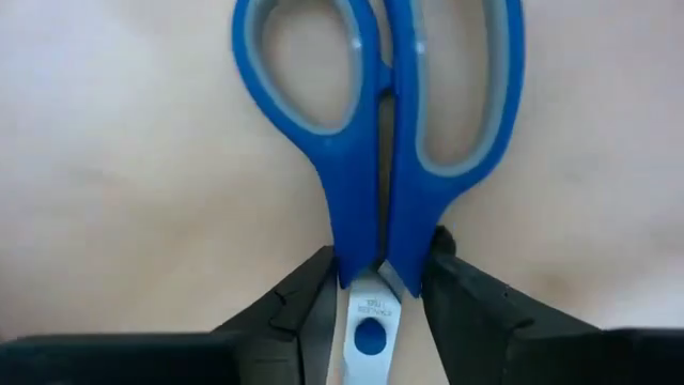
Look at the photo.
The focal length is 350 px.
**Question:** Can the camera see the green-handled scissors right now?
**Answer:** no

**Question:** i need the depth for the spot at column 182, row 134
Answer in cm. Don't use digits.
**Answer:** ten centimetres

**Question:** Tell me the distance from the camera to the blue scissors at column 376, row 140. Answer in cm. Don't use digits.
**Answer:** nine centimetres

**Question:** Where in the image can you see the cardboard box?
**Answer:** no cardboard box in this image

